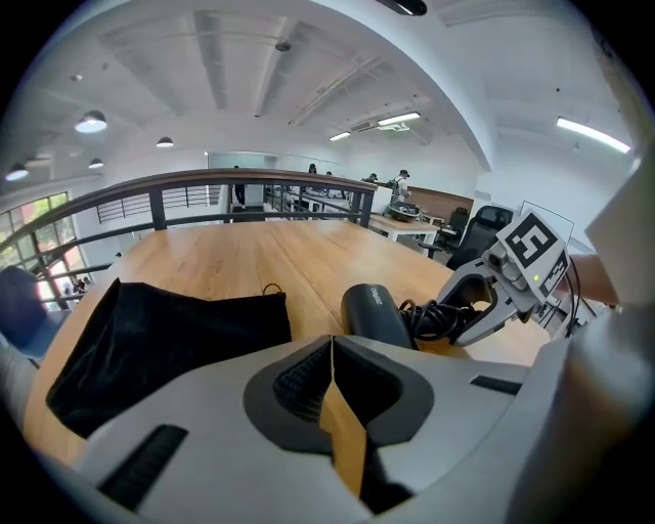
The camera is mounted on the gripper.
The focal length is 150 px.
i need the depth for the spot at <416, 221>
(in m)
1.450 metres
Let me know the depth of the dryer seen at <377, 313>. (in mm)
157 millimetres
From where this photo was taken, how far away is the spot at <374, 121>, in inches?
122.1 inches
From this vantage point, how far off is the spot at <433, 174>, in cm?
337.4 centimetres
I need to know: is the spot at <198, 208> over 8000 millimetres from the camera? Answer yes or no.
no
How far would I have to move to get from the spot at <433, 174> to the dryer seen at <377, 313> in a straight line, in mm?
4847 millimetres
